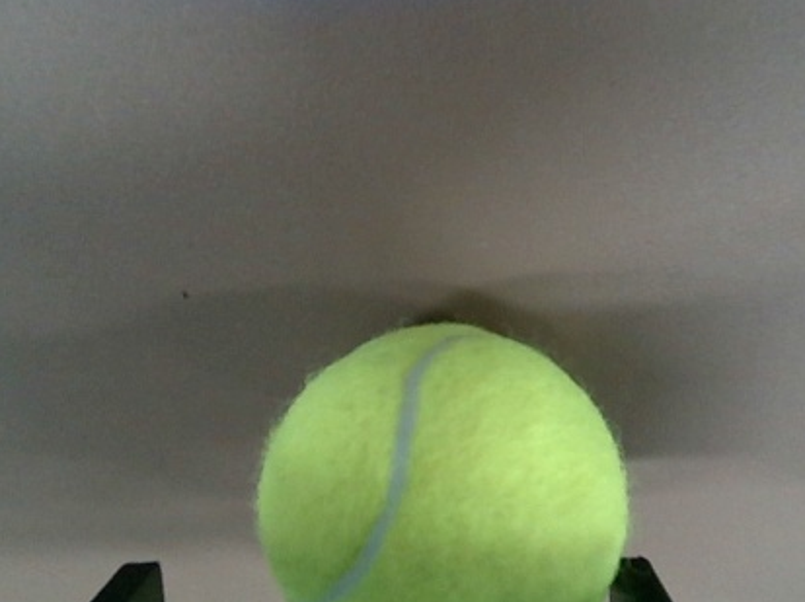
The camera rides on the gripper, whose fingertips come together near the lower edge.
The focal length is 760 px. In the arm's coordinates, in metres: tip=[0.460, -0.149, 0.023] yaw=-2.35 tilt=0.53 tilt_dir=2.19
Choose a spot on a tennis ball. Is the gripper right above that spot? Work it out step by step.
Tennis ball: at (443, 495)
Where the gripper would land: (405, 465)
Gap right in the picture ≈ 0.014 m
Gap up in the picture ≈ 0.054 m (as if seen from straight overhead; perspective puts the point's pixel below the landing spot)
Picture right, in the arm's axes = (cos(yaw), sin(yaw)) = (cos(-2.35), sin(-2.35)) = (-0.703, -0.711)
Picture up, in the arm's axes = (-sin(yaw), cos(yaw)) = (0.711, -0.703)
Move = gap right · picture right + gap up · picture up = 0.014 · (-0.703, -0.711) + 0.054 · (0.711, -0.703) = (0.029, -0.048) m
Goal = tip + move = (0.460, -0.149) + (0.029, -0.048) = (0.489, -0.197) m
Distance to move = √(0.029² + (-0.048)²) = 0.056 m
Lined up (within 0.02 m)? 0.056 ≥ 0.02, so no
